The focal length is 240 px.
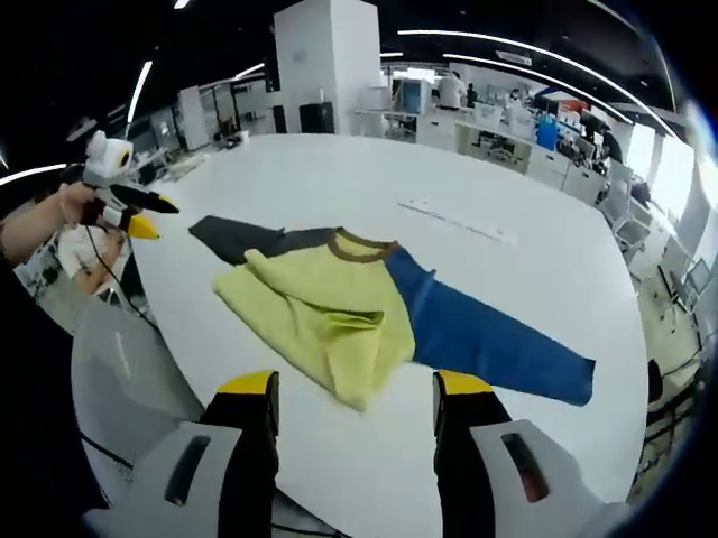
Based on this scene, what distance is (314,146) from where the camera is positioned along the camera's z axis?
1.040 meters

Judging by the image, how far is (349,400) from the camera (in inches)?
9.60

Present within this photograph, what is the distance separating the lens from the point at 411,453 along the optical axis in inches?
7.64

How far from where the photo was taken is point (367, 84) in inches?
97.35

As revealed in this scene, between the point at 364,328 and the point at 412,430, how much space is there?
14.7 cm

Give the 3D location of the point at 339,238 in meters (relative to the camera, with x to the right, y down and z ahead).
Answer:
(-0.030, -0.064, 0.466)

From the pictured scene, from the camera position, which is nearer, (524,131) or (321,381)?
(321,381)

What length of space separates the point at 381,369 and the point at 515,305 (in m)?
0.245

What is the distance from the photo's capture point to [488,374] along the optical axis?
0.818ft

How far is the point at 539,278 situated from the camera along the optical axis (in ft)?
1.172

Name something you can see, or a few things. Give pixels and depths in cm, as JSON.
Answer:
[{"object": "shirt", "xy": [336, 309], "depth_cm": 33.6}]

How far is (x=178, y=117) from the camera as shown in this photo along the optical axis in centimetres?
473.2

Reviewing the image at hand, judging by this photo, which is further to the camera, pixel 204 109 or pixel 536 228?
pixel 204 109

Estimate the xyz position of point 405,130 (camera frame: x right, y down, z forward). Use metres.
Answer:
(1.011, -2.774, 4.056)

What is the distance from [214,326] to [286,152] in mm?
941

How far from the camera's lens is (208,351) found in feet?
0.970

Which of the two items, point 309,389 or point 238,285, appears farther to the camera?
point 238,285

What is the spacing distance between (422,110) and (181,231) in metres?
2.268
